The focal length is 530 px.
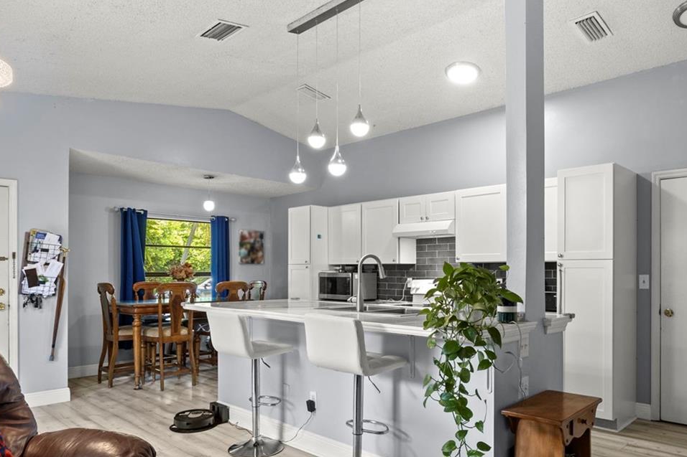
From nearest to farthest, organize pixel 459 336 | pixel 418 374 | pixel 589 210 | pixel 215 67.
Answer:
pixel 459 336
pixel 418 374
pixel 589 210
pixel 215 67

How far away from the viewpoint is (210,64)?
497cm

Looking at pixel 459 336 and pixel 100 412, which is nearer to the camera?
pixel 459 336

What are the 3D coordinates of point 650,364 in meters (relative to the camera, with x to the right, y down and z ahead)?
(2.56, 1.13, 4.21)

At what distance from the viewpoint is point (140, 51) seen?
14.9 ft

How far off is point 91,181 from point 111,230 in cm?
63

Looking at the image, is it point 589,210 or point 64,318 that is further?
point 64,318

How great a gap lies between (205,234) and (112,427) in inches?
150

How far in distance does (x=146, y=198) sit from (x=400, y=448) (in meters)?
5.30

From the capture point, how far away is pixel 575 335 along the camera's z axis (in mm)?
4153

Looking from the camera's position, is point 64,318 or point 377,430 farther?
point 64,318

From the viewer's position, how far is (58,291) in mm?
5341

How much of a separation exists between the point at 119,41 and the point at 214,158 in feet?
7.25

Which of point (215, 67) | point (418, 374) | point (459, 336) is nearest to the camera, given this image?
point (459, 336)

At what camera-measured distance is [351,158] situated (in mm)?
7147

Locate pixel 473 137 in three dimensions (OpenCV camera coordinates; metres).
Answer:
(1.40, -0.95, 5.71)

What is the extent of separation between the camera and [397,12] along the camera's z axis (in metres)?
3.98

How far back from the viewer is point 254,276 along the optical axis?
319 inches

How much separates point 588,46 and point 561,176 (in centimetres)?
100

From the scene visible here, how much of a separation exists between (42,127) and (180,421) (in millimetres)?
3084

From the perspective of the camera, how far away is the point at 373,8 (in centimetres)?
393

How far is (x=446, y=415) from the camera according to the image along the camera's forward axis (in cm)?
278

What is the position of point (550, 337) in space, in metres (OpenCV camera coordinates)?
(1.20, 0.63, 2.97)
